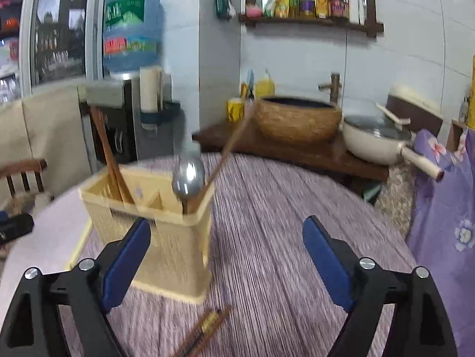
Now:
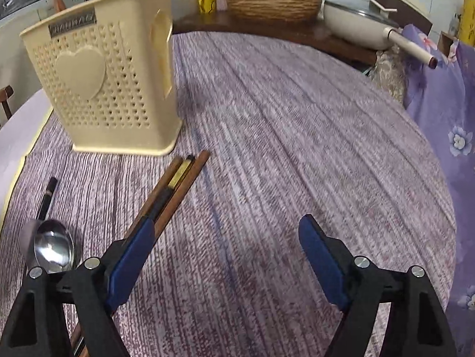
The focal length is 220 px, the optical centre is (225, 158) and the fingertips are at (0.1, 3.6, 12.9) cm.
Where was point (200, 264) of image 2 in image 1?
out of view
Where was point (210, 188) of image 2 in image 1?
[230, 332]
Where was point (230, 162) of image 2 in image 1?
[246, 314]
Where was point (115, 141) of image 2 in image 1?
[160, 287]
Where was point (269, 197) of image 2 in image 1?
[271, 341]
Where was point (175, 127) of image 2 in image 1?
[207, 279]
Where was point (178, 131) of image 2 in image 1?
[209, 283]
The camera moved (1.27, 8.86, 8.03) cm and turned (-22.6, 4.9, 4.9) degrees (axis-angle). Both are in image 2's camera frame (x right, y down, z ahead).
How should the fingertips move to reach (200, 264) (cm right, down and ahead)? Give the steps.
Match in image 1: out of view, so can't triangulate
Depth by eye ≈ 13.9 cm
Right of the camera ≈ -1.7 cm
Down from the camera ≈ 7.3 cm
Offset = (right, down, depth) - fingertips = (-1.7, 7.3, 13.9) - (0.1, 3.6, 12.9) = (-1.8, 3.7, 1.0) cm
Between the fingers? no
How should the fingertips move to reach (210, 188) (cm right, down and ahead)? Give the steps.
Match in image 1: (230, 332)
Lens distortion: too large to triangulate
Depth by eye ≈ 18.5 cm
Right of the camera = (x - centre x) × depth / focal length = (210 - 225) × 18.5 / 220 = -1.3 cm
Down from the camera = (y - centre y) × depth / focal length = (188 - 158) × 18.5 / 220 = 2.5 cm
Offset = (right, down, depth) - fingertips = (-1.3, 2.5, 18.5) - (0.1, 3.6, 12.9) = (-1.4, -1.1, 5.6) cm
Between the fingers? no
